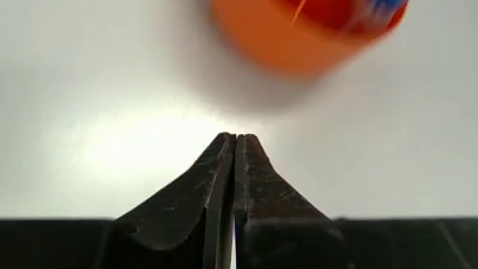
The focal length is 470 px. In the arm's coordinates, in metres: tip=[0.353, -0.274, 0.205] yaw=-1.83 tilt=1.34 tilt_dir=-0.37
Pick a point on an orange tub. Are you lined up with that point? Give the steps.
Orange tub: at (304, 47)
Spot straight below the gripper: (126, 224)
Offset right in the picture ≈ 0.109 m
Offset up in the picture ≈ 0.129 m
Picture right, in the arm's axes = (cos(yaw), sin(yaw)) = (cos(-1.83), sin(-1.83)) = (-0.256, -0.967)
Picture up, in the arm's axes = (-sin(yaw), cos(yaw)) = (0.967, -0.256)
Move = offset right × picture right + offset up × picture up = 0.109 × (-0.256, -0.967) + 0.129 × (0.967, -0.256) = (0.097, -0.138) m
Goal = tip + move = (0.353, -0.274) + (0.097, -0.138) = (0.450, -0.412) m
Distance to move = √(0.097² + (-0.138)²) = 0.169 m
Lined up (within 0.02 m)? 0.169 ≥ 0.02, so no
